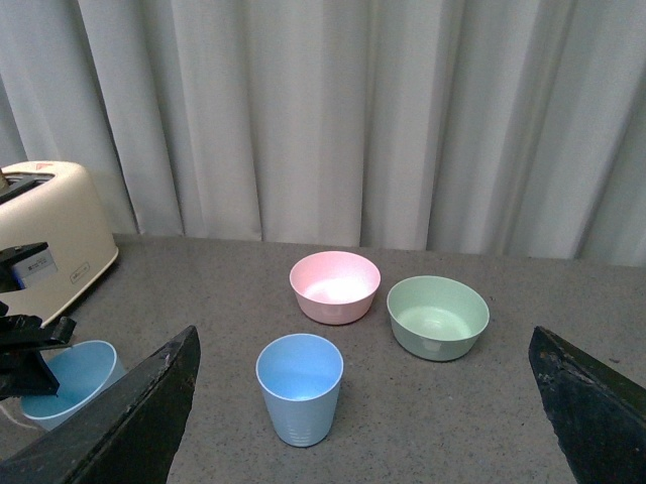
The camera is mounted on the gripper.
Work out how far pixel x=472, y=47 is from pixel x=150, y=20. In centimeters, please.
45 centimeters
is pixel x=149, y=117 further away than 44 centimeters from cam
yes
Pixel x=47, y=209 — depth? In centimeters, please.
50 centimeters
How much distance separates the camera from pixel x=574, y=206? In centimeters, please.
63 centimeters
